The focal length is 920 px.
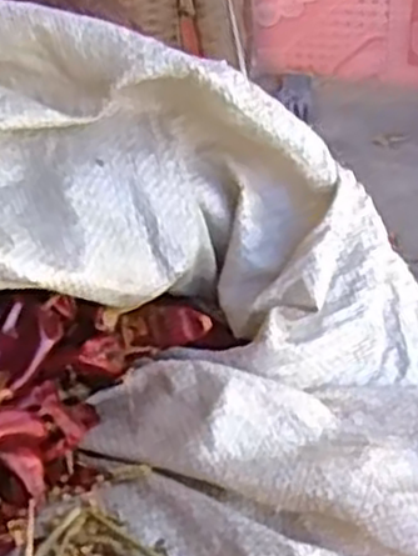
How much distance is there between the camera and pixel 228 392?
0.444 metres

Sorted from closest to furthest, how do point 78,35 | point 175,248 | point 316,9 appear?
1. point 78,35
2. point 175,248
3. point 316,9

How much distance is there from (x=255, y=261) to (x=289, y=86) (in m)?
1.335

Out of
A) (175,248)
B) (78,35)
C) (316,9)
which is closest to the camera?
(78,35)

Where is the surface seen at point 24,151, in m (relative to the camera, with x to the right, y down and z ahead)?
(-0.089, -0.061, 0.448)

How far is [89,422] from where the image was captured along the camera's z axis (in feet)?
1.512

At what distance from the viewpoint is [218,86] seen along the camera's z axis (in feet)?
1.437

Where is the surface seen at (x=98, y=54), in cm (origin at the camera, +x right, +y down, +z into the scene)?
(-5.1, -10.4, 42.5)

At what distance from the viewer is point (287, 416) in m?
0.456

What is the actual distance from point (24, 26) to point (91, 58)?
3.3 cm

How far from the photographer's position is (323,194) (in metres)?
0.484

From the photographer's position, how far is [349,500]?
41.8cm

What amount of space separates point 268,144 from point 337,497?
0.581 feet

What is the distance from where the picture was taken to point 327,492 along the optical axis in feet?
1.373

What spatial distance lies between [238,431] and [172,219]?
109 millimetres

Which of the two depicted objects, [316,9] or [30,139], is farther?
[316,9]

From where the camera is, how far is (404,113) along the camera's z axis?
1683 millimetres

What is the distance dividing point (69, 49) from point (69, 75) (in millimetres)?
17

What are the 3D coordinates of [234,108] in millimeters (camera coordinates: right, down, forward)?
(13, -84, 447)

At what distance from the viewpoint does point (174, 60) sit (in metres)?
0.427

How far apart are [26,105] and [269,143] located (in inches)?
4.77

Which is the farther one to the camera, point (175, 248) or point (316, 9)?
point (316, 9)

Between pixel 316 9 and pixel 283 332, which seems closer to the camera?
pixel 283 332
